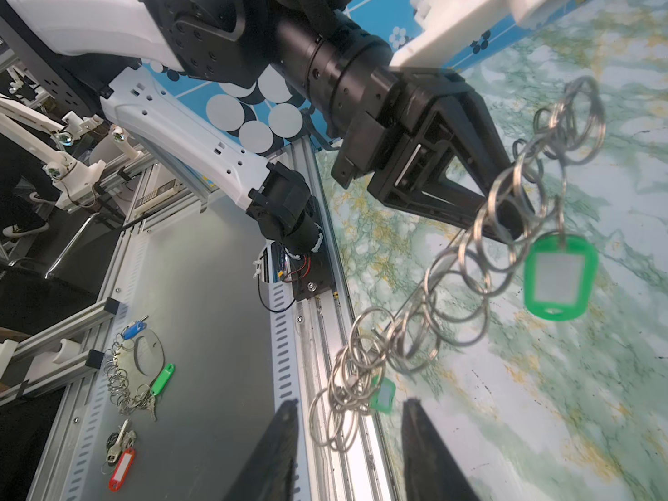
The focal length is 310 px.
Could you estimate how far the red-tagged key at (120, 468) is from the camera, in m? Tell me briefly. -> Close to 0.465 m.
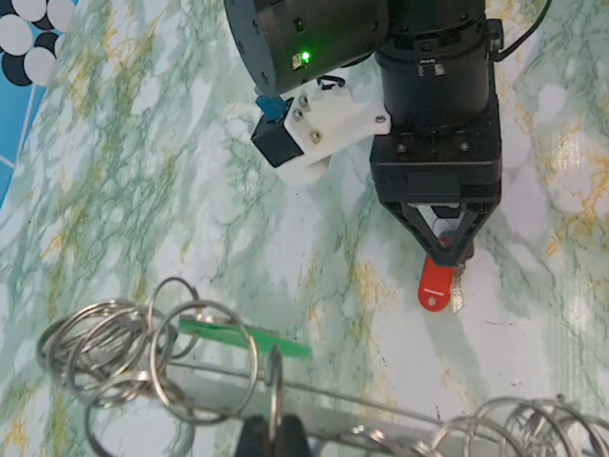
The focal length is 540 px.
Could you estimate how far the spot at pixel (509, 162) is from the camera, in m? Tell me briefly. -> Close to 0.396 m.
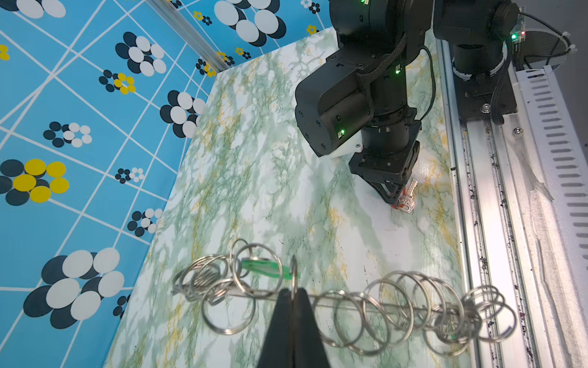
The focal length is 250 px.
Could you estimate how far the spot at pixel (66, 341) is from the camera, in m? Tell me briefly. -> Close to 0.583 m.
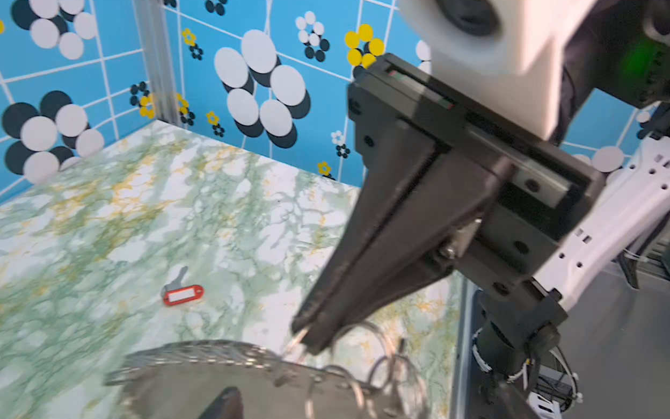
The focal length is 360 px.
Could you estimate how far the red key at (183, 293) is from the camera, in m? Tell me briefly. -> Close to 0.506 m.
